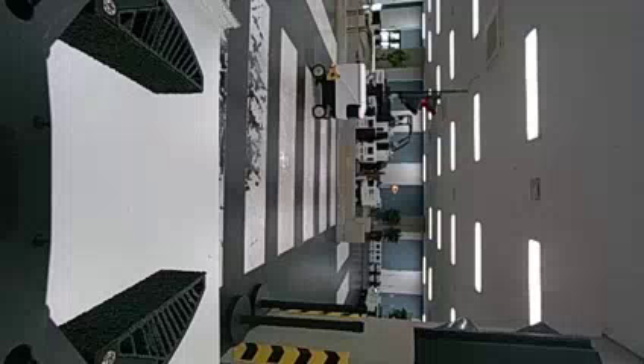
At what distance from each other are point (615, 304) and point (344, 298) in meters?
5.939

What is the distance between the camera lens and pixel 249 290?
252.5 cm

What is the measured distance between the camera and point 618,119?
7.857 feet

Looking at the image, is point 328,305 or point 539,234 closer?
point 328,305

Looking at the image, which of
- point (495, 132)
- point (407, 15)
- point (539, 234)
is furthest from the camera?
point (407, 15)

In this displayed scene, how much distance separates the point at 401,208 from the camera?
12.684 m

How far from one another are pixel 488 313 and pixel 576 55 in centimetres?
407.6

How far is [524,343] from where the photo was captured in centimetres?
136.8

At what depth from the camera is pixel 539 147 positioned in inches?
142.78

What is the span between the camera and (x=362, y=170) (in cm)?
1001.8

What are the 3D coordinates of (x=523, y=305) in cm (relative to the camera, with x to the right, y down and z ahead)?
(239.5, 153.2, 399.7)

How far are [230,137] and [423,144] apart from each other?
1096.5 centimetres

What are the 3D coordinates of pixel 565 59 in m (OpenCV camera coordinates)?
(2.274, -1.154, 3.115)

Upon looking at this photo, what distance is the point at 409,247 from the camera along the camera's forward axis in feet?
41.873

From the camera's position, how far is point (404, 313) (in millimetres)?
10371

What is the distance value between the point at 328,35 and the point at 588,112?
13.418ft

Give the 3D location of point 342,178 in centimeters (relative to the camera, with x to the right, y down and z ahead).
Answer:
(32.6, -5.1, 705.0)

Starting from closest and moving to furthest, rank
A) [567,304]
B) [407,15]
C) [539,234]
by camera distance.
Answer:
[567,304]
[539,234]
[407,15]

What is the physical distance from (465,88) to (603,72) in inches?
181.82

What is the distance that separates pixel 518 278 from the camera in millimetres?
4147

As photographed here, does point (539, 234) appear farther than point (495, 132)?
No

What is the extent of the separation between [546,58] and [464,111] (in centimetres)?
370.1

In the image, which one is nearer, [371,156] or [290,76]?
[290,76]
